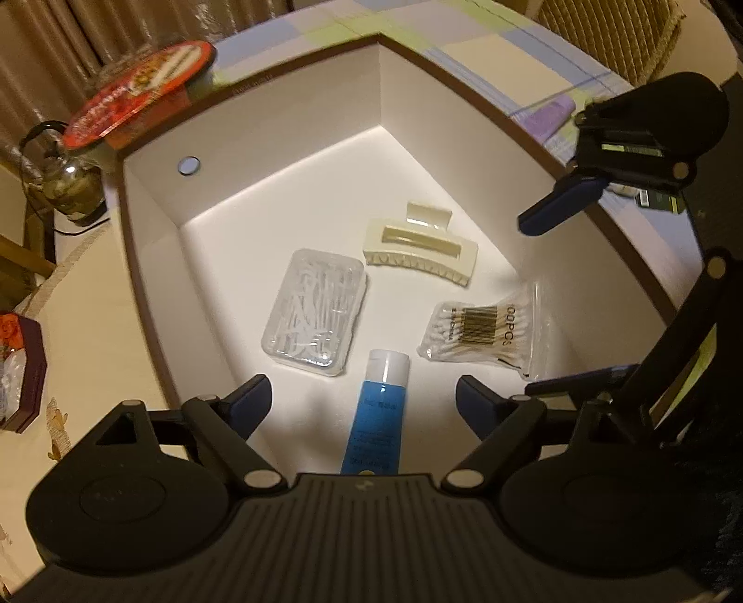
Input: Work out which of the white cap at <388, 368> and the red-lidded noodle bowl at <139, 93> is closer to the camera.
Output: white cap
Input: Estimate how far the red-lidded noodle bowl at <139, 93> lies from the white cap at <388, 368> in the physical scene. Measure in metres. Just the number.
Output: 0.37
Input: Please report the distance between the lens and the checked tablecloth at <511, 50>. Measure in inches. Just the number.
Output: 16
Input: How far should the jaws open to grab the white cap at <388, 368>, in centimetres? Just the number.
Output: 3
